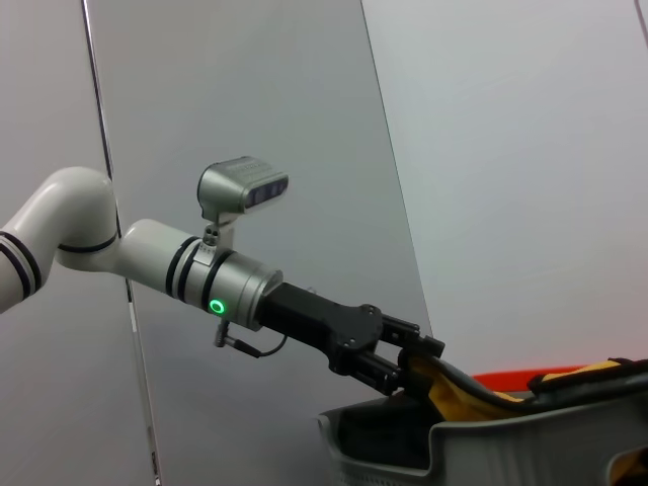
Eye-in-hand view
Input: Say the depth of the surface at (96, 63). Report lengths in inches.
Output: around 28.2 inches
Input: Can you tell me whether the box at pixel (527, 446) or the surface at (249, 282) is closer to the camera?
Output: the box at pixel (527, 446)
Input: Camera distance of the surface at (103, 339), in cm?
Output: around 66.3 centimetres
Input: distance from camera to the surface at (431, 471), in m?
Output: around 0.474 metres
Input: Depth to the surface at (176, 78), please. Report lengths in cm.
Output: around 75.6 centimetres
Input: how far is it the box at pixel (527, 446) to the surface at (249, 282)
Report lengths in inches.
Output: around 10.1 inches
